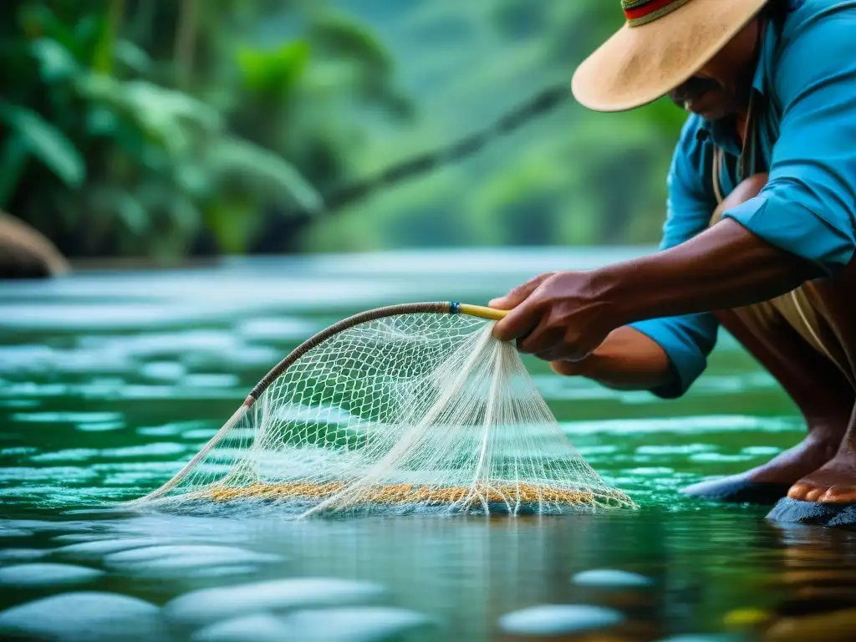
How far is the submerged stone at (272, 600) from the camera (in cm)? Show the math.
Opposite edges: (166, 613), (376, 584)
Physical span ≈ 21.6 cm
Span in the image = √((376 - 166)² + (613 - 584)²) = 212 px
Focal length ≈ 3180 px
Distance = focal length · physical span / span in the image = 3180 · 21.6 / 212 = 324.0 cm
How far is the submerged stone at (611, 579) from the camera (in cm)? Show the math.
Opposite edges: (571, 578), (649, 578)
Physical span ≈ 8.1 cm
Span in the image = 649 - 571 = 78 px
Distance = focal length · physical span / span in the image = 3180 · 8.1 / 78 = 330.2 cm
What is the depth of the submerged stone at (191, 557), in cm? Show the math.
Opposite edges: (104, 560), (280, 560)
Physical span ≈ 19.0 cm
Span in the image = 280 - 104 = 176 px
Distance = focal length · physical span / span in the image = 3180 · 19.0 / 176 = 343.3 cm
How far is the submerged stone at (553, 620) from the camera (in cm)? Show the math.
Opposite edges: (498, 620), (623, 619)
Physical span ≈ 12.3 cm
Span in the image = √((623 - 498)² + (620 - 619)²) = 125 px
Distance = focal length · physical span / span in the image = 3180 · 12.3 / 125 = 312.9 cm
